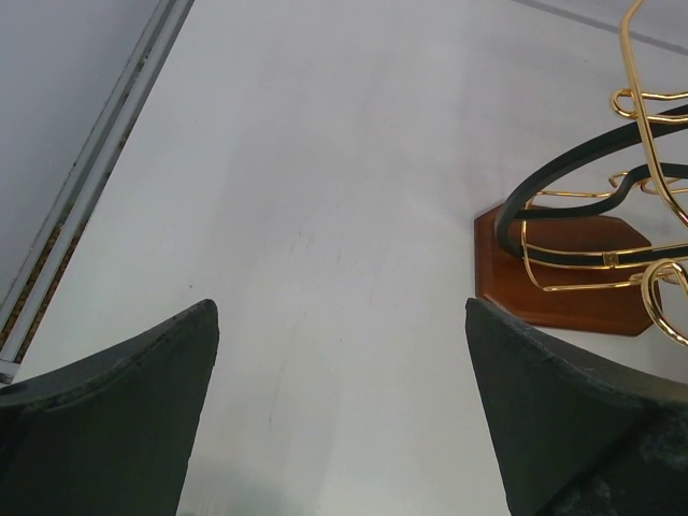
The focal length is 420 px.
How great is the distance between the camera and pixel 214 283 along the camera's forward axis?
40.8 centimetres

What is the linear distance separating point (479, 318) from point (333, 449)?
29.2 centimetres

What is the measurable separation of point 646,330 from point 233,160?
0.492m

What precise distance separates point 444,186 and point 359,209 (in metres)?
0.105

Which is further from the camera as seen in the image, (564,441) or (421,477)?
(421,477)

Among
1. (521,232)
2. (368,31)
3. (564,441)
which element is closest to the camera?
(564,441)

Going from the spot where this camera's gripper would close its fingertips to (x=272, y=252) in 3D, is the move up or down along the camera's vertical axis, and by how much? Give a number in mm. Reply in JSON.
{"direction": "up", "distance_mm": 25}

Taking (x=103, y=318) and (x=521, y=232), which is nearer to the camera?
(x=103, y=318)

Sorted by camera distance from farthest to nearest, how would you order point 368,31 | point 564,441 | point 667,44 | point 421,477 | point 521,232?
point 667,44 → point 368,31 → point 521,232 → point 421,477 → point 564,441

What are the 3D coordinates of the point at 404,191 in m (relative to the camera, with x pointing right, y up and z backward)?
(0.064, 0.075, -0.470)

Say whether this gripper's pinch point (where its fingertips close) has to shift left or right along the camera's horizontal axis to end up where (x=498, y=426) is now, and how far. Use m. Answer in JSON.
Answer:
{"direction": "right", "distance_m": 0.046}

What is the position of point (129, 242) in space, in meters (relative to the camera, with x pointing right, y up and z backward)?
(-0.214, 0.016, -0.408)

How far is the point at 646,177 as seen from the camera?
0.274 meters

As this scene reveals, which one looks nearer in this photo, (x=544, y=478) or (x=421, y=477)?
(x=544, y=478)

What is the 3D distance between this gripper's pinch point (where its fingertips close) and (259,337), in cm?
26.8

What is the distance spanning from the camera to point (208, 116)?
1.522ft

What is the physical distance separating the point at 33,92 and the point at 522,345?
47.1cm

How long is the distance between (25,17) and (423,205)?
15.96 inches

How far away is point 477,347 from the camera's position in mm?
137

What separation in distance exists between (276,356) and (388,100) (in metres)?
0.326

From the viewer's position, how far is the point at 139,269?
402mm

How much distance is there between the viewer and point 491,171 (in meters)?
0.496

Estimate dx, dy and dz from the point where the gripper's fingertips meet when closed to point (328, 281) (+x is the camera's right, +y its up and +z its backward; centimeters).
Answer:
(-1.7, -0.4, -27.6)

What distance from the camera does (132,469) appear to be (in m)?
0.089

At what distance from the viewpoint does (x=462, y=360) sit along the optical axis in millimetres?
420

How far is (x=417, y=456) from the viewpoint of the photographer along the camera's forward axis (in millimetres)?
386

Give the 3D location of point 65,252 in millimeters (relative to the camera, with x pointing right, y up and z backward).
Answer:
(-283, 7, -415)
